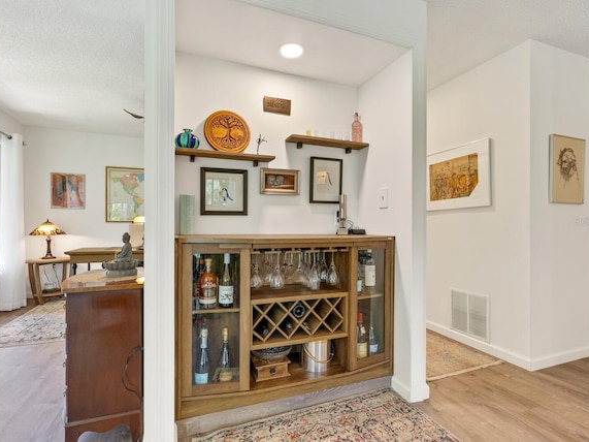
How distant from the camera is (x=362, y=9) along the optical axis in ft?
5.90

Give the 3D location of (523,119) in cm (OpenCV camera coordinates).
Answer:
(179, -80, 241)

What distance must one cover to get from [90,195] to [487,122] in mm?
5306

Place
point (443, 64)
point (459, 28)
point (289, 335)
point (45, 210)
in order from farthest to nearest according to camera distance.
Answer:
point (45, 210) → point (443, 64) → point (459, 28) → point (289, 335)

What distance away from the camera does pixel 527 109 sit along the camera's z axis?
2.38 meters

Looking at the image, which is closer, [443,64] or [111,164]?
[443,64]

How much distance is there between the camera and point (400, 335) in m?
2.02

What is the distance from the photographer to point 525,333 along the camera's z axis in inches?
93.7

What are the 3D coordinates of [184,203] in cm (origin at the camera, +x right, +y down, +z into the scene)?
(-67, -10, 180)

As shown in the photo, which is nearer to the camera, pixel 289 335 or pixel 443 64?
pixel 289 335

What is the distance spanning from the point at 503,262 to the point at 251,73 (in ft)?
8.20

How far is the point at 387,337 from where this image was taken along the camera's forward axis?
2.06m

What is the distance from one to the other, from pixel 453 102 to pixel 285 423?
3099 millimetres

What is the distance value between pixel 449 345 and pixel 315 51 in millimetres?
2725

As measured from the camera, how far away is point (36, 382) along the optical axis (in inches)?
82.0

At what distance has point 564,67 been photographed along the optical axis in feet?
8.37

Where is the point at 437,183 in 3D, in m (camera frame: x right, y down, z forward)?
(1.47, -0.39, 3.14)

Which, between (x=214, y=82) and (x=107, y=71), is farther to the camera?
(x=107, y=71)

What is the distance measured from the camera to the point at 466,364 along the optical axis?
2.44 metres

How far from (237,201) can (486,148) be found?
2.19 meters

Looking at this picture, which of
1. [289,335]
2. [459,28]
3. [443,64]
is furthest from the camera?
[443,64]

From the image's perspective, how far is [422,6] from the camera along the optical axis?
1.95m

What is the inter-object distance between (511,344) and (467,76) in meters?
2.38
